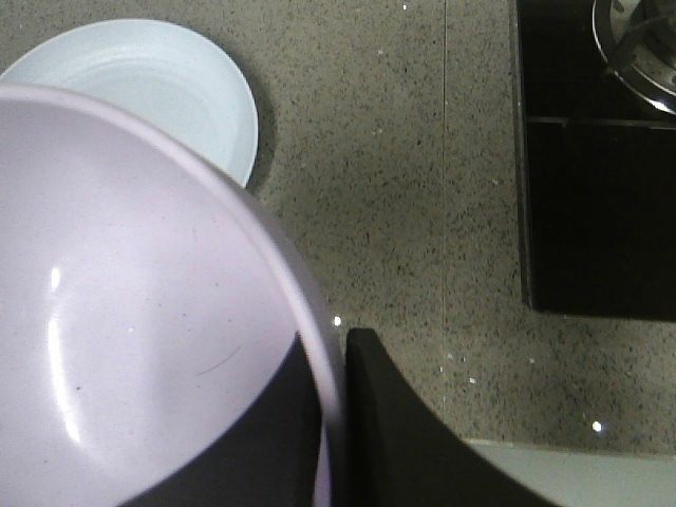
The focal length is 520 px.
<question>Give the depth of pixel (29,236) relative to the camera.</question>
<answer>0.145 m, roughly.</answer>
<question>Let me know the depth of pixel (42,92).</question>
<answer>Roughly 0.115 m from the viewpoint.</answer>
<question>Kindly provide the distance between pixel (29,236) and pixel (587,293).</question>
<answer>Somewhere around 0.324 m.</answer>
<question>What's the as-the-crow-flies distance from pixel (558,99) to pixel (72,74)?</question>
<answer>It's about 0.393 m.</answer>
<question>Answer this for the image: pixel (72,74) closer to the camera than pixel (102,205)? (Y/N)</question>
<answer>N</answer>
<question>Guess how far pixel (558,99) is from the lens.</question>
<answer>Roughly 0.406 m from the viewpoint.</answer>
